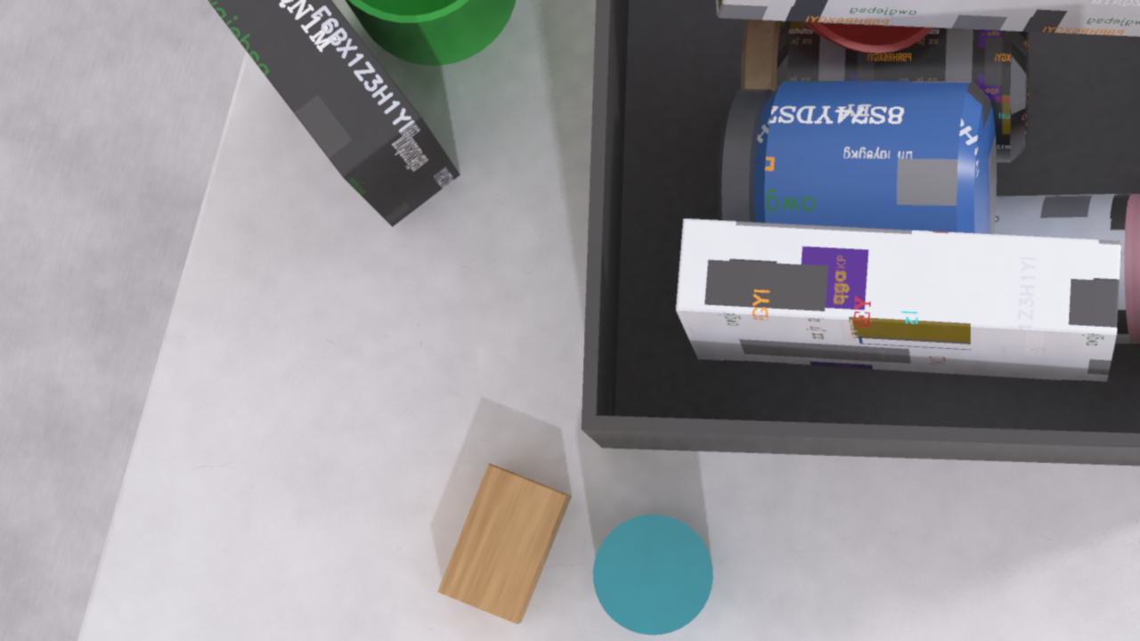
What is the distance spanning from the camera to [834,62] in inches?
47.53

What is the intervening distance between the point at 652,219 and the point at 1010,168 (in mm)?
164

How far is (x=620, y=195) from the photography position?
1.295m

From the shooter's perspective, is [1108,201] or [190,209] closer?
[1108,201]

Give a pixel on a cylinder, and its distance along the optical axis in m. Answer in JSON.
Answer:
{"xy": [653, 574], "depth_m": 1.247}

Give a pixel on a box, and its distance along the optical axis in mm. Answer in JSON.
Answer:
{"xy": [899, 299], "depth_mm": 1065}

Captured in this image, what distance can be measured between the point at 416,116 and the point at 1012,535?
1.155 ft

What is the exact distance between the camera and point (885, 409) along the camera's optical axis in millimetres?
1310

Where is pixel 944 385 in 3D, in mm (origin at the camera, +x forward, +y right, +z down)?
(1309, 169, 29)

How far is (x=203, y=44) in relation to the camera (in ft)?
7.304

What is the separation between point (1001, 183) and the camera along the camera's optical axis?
1315 millimetres

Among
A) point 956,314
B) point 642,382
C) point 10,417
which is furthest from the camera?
point 10,417

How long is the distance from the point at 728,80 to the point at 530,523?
222mm

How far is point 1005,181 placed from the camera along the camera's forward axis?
1.315 metres

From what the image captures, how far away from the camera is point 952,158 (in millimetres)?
1125

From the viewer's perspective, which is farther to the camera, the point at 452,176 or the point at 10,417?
the point at 10,417

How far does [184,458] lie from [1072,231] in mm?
412

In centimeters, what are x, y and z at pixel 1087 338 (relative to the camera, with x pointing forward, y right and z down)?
(106.3, 18.9, 0.7)

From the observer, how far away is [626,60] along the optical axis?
52.06 inches
